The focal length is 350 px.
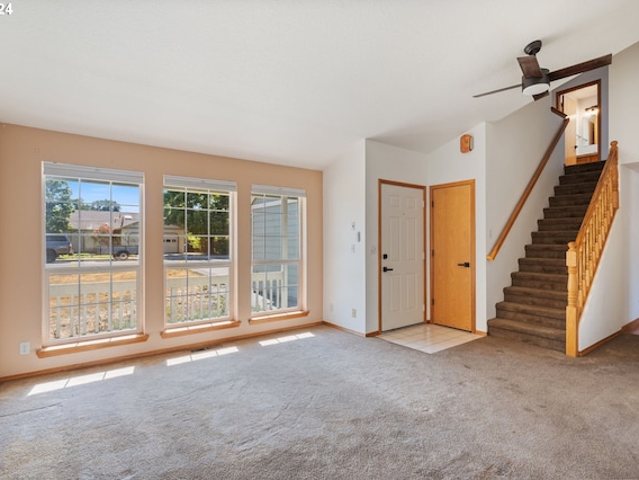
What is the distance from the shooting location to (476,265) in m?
4.81

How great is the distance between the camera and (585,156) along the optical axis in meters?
8.41

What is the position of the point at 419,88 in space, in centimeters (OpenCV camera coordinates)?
(104, -158, 361)

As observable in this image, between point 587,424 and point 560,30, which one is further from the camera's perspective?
point 560,30

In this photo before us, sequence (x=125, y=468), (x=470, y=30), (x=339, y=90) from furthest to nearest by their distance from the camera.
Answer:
1. (x=339, y=90)
2. (x=470, y=30)
3. (x=125, y=468)

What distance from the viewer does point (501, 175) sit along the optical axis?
497 centimetres

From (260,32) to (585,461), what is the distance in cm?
350

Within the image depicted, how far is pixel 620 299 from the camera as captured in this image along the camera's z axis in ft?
15.5

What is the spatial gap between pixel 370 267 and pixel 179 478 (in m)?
3.28

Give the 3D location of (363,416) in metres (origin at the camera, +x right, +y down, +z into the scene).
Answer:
(0.33, 1.30, 2.55)

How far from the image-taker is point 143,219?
3.96 m

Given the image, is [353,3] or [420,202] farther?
[420,202]

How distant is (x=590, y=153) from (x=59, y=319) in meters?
10.8

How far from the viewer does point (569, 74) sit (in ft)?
9.67

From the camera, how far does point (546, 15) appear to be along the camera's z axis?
280cm

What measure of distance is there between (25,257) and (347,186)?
3.69 metres

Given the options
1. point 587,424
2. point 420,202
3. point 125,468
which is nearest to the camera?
point 125,468

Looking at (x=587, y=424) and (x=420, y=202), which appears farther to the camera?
(x=420, y=202)

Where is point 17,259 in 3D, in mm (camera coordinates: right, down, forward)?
(-2843, 186, 3287)

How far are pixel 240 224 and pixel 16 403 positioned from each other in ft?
8.98

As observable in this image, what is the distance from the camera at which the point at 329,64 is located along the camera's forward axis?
3064 millimetres

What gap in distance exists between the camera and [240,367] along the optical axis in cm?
356

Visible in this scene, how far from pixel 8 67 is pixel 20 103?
0.47 m
